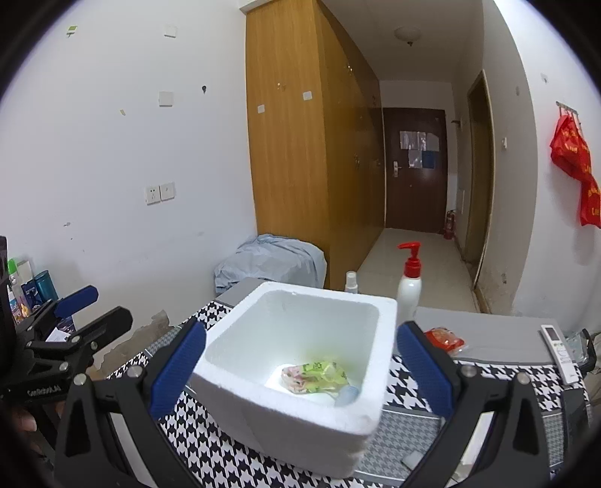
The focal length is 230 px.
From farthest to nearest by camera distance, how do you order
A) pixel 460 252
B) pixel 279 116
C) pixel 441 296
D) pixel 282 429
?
pixel 460 252, pixel 441 296, pixel 279 116, pixel 282 429

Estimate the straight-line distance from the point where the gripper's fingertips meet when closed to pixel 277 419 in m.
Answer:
0.085

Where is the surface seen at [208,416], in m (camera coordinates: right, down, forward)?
(-0.136, 0.238, 0.260)

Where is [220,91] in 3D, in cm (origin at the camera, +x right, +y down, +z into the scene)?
(-52.1, -107.0, 114.9)

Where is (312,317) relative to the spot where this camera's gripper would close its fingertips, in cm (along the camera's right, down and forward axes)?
(1.4, 4.1, 15.7)

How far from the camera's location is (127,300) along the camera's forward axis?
34.80 inches

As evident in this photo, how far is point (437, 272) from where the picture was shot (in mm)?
2123

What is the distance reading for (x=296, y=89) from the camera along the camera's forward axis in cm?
119.1

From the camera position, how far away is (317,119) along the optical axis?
1222 millimetres

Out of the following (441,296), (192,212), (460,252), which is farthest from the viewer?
(460,252)

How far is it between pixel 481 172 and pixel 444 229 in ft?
4.493

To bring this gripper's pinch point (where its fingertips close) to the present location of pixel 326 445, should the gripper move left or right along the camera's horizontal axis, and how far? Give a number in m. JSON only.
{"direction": "right", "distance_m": 0.018}

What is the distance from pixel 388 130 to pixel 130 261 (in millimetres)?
3705

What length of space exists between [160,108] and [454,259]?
10.236 feet

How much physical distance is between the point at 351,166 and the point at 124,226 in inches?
65.24

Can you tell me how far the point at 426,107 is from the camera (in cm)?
262.8

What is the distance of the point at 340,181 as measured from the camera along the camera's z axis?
156.2 cm

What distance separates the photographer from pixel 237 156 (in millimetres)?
1429

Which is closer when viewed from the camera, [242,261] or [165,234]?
[165,234]

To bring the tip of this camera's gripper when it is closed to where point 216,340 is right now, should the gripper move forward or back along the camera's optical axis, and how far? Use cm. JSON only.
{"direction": "forward", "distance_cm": 7.7}

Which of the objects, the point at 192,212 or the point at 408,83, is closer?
the point at 192,212

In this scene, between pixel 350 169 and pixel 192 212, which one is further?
pixel 350 169

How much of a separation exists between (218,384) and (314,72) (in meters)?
1.562

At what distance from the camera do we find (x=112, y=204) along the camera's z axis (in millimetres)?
764

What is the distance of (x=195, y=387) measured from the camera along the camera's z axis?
178mm

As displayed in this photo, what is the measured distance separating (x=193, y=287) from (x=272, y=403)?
1.298 metres

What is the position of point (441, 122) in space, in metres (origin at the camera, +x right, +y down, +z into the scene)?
(2.155, -2.035, 2.606)
